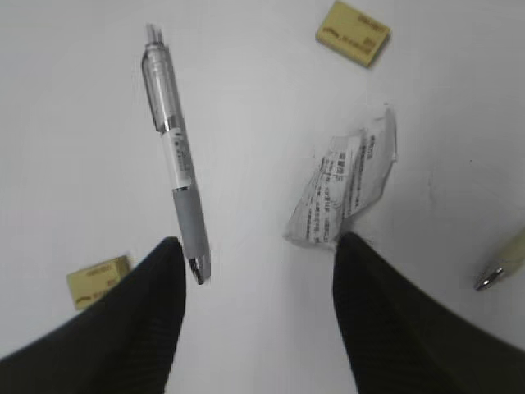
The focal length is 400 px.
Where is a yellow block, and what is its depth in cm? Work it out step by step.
Location: (353, 32)
Opposite edges: (324, 18), (381, 50)
Apparent size = √((381 - 324)² + (50 - 18)²) = 65 px
Actual size ≈ 3.4 cm
Depth = focal length · actual size / apparent size = 400 · 3.4 / 65 = 20.9 cm
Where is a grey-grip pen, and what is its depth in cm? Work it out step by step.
Location: (173, 165)
Opposite edges: (148, 24), (201, 283)
Apparent size = √((201 - 148)² + (283 - 24)²) = 264 px
Actual size ≈ 14.9 cm
Depth = focal length · actual size / apparent size = 400 · 14.9 / 264 = 22.6 cm
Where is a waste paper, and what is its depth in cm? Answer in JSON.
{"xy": [344, 188], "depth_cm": 17.9}
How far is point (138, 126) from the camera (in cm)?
23.4
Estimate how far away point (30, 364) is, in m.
0.062
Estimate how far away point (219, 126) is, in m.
0.227
